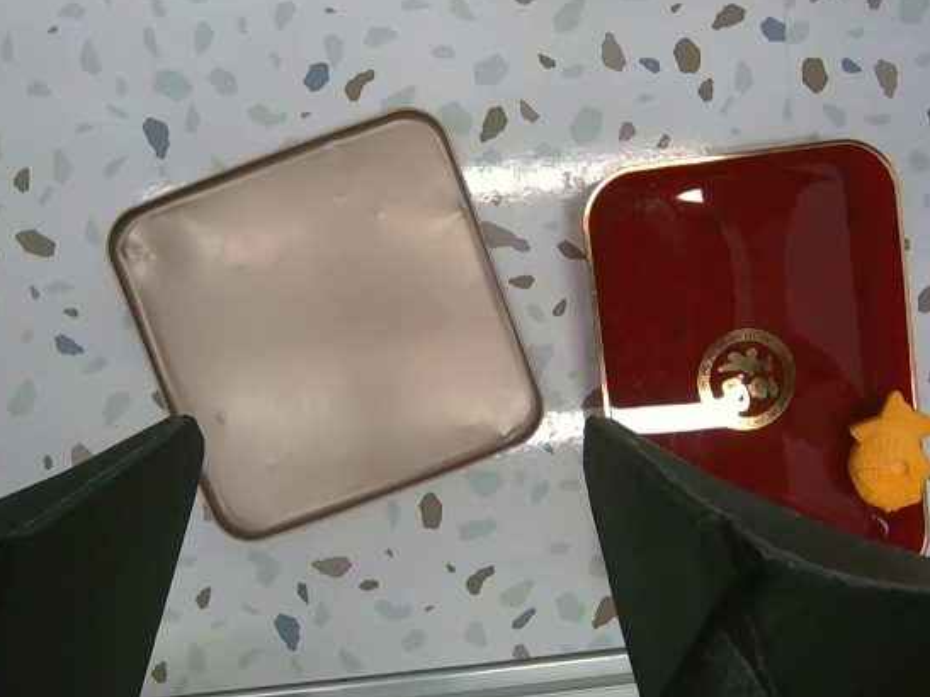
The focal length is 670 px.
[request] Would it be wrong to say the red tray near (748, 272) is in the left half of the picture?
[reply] yes
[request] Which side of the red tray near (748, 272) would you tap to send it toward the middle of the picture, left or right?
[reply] right
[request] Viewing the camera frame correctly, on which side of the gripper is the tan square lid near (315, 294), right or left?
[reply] left
